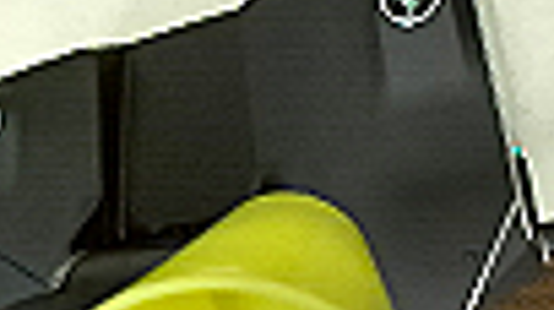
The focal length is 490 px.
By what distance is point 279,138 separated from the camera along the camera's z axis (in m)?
0.47

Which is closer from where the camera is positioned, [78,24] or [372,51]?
[372,51]

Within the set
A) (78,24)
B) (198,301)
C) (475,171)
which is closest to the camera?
(198,301)

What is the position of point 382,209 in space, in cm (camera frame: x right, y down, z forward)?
(9.2, 4.7, 42.1)

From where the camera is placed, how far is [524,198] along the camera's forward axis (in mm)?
389

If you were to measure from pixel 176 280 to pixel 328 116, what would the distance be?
1.151 ft

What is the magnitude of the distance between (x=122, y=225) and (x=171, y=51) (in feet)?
0.69

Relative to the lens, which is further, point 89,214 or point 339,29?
point 89,214

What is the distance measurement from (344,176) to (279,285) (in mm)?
329

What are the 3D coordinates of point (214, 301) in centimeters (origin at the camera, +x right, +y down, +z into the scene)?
(-1.9, 4.7, 15.8)

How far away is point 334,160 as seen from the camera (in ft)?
1.46

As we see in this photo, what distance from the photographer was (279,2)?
0.48 m

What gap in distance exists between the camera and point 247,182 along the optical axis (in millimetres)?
508

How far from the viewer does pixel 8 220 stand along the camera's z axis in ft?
2.02

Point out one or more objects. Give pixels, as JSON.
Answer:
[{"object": "plain yellow bowl", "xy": [236, 301]}]

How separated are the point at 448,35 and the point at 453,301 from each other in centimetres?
22.3

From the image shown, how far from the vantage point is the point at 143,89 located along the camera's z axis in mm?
603

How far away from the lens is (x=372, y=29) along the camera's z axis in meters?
0.44
